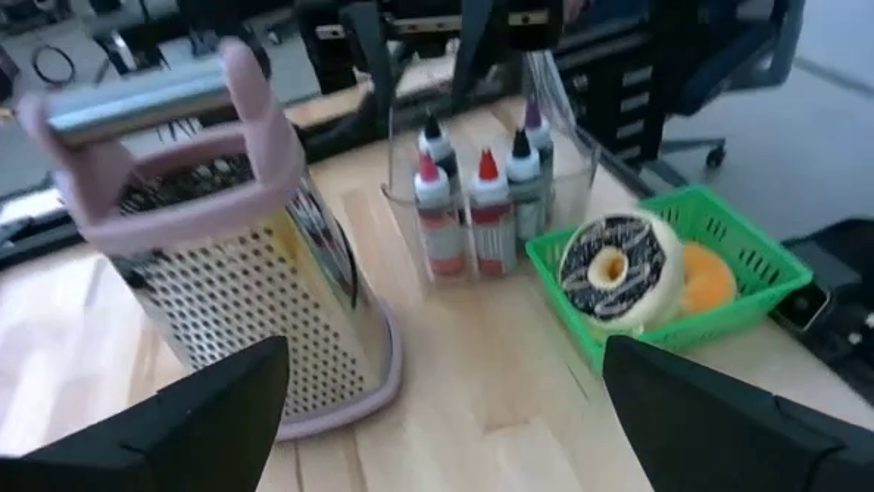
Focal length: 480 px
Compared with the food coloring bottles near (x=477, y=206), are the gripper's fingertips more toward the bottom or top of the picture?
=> bottom
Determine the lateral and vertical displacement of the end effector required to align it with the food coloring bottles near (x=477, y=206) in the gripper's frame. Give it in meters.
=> 0.044 metres right, then 0.027 metres down
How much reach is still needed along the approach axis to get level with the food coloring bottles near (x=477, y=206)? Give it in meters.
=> 0.276 metres
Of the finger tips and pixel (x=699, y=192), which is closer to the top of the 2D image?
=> pixel (x=699, y=192)
